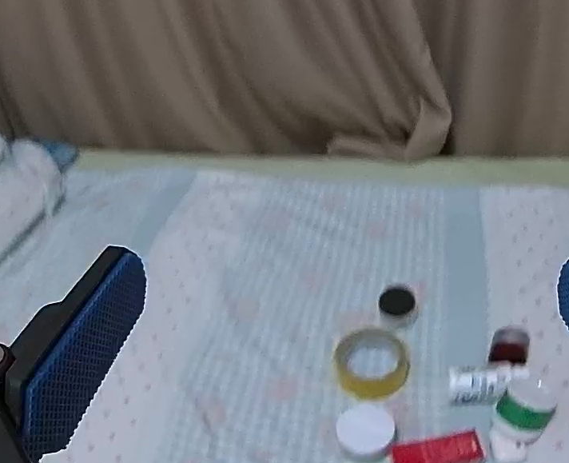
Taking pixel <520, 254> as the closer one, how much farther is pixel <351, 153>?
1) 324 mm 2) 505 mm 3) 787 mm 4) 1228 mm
1) 324 mm
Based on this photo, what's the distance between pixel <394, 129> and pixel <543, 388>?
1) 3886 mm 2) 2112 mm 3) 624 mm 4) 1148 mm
3) 624 mm
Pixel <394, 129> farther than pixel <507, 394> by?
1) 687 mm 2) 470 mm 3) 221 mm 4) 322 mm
2) 470 mm
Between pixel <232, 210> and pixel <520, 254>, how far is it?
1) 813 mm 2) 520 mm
2) 520 mm
